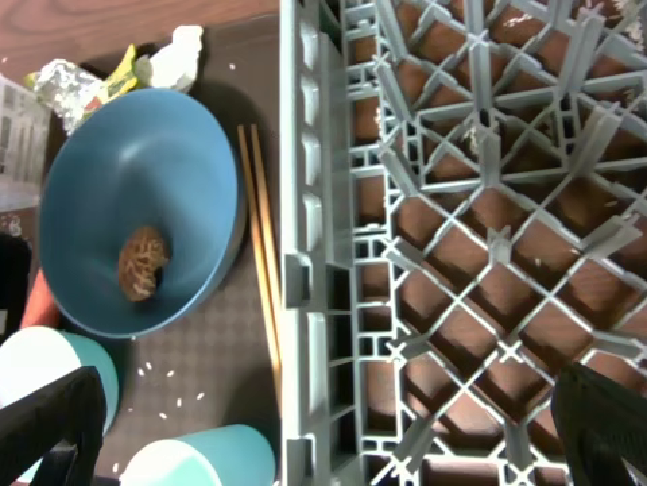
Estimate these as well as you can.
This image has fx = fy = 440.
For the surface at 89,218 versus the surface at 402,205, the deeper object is the surface at 89,218.
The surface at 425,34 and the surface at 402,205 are 13 centimeters apart.
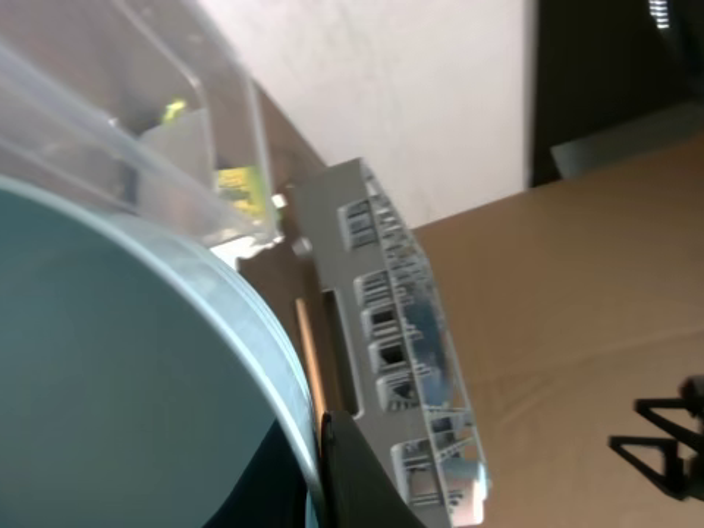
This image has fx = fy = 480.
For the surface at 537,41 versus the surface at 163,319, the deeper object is the surface at 537,41.
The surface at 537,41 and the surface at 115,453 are 81 centimeters apart.
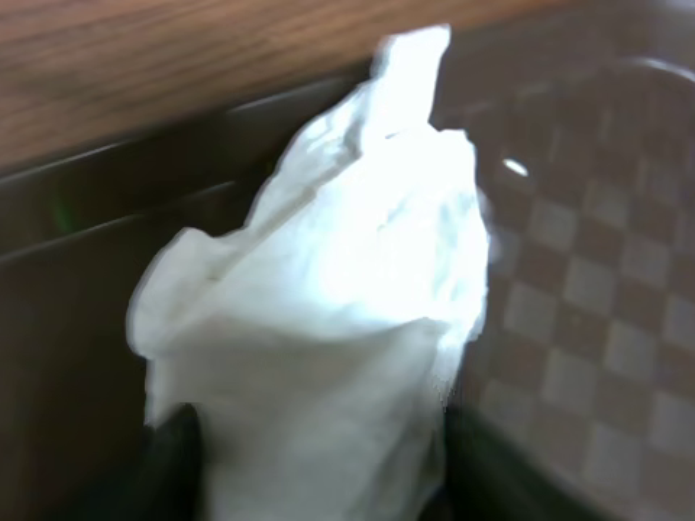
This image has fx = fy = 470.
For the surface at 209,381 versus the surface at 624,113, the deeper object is the surface at 624,113.
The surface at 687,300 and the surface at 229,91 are 13 centimeters apart.
